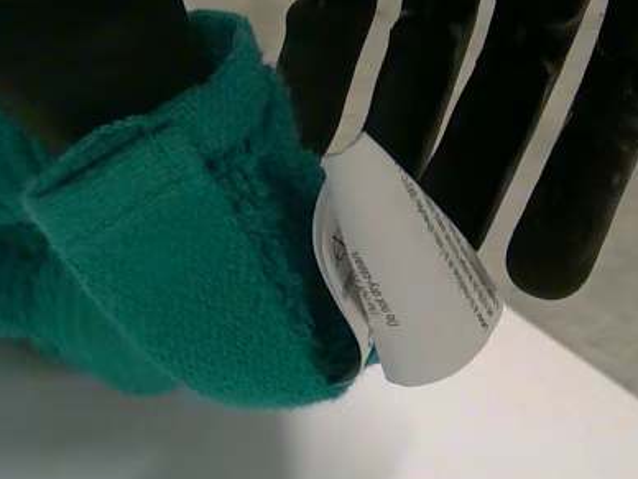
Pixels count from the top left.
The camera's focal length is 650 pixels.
Estimate the true distance between the spot at pixel (568, 399) and the spot at pixel (599, 432). Answer in cm. 3.8
Okay, the spot at pixel (579, 361) versus the spot at pixel (615, 461): which one's closer to the camera? spot at pixel (615, 461)
Distance of the spot at pixel (615, 377) from the lens, in cm? 63.1
Estimate how far from the lens the spot at pixel (568, 399) is. Answer in cm. 54.5
Depth to the spot at pixel (531, 353), please. Answer in cm. 58.8
depth of the spot at pixel (599, 432)
Answer in cm. 52.0
Not the pixel distance, the real one: how far is the spot at pixel (517, 325) from the spot at pixel (531, 353), in cm? 4.5
